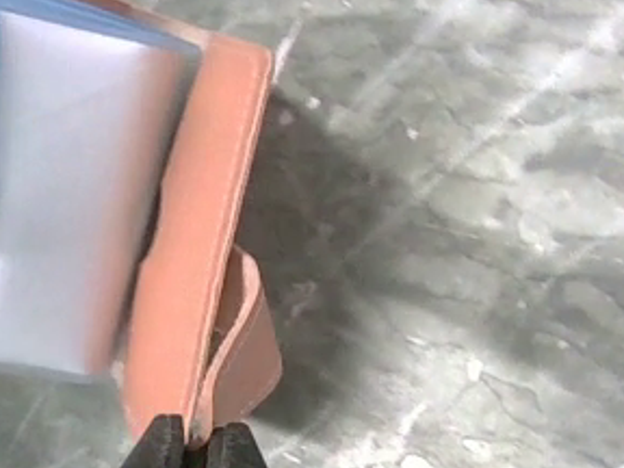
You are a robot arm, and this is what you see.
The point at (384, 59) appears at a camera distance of 0.216 meters.
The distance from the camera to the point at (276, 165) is 0.230 meters.
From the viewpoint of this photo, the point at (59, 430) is 0.267 meters away.
